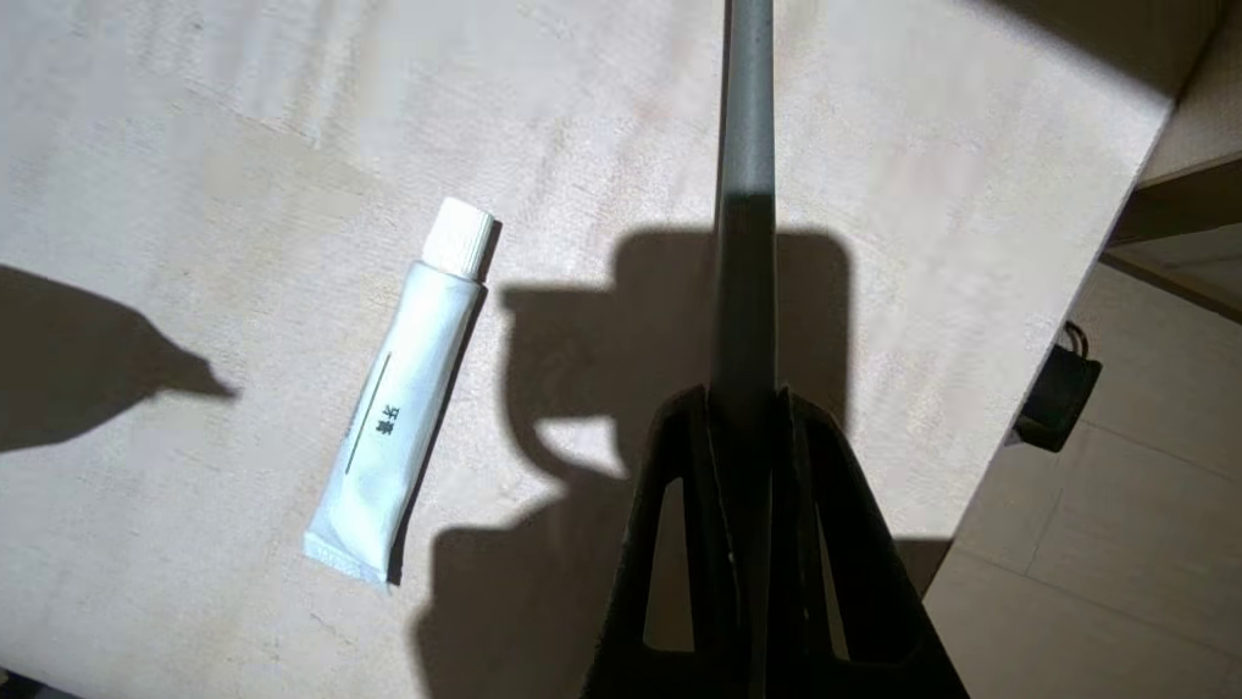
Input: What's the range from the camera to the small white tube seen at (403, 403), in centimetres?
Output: ~13.9 cm
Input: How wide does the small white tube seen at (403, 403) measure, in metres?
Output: ~0.015 m
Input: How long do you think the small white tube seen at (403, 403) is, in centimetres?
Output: ~7.3 cm
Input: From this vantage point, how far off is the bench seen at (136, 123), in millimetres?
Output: ~141 mm
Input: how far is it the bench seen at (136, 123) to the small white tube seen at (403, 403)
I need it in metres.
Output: ~0.070 m
